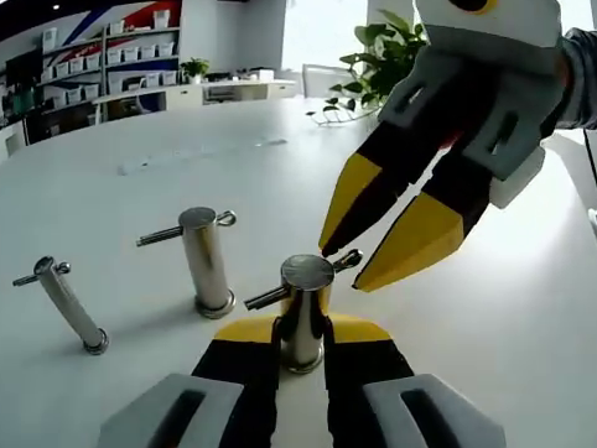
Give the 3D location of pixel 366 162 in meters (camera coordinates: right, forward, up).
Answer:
(0.030, 0.112, 0.027)

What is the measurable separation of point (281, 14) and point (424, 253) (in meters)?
4.862

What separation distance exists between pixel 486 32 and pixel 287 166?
0.999 ft

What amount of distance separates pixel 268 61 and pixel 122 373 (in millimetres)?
5001

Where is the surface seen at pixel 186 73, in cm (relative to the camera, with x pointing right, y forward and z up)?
(-141.2, 267.5, 185.6)

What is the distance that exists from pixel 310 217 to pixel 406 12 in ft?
9.094

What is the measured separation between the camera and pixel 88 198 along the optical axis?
24.8 cm

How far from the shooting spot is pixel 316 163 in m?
0.370

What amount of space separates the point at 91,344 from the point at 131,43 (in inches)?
216.31

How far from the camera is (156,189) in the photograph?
0.277 metres

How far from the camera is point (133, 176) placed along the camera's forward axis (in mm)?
308

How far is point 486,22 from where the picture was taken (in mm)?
63

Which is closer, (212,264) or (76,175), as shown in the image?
(212,264)

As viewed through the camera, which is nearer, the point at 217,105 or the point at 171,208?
the point at 171,208

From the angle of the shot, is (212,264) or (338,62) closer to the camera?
(212,264)

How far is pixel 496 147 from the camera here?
8.0 cm

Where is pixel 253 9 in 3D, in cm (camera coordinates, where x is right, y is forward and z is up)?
(-90.8, 390.3, 427.3)

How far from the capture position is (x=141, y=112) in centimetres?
354.1

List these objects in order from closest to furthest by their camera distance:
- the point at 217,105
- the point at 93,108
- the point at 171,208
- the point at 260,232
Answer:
1. the point at 260,232
2. the point at 171,208
3. the point at 217,105
4. the point at 93,108

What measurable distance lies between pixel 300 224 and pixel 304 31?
4.141 m

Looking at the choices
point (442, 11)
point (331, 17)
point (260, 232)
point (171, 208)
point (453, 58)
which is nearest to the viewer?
point (442, 11)

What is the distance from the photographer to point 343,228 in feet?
0.369

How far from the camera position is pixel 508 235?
9.13 inches
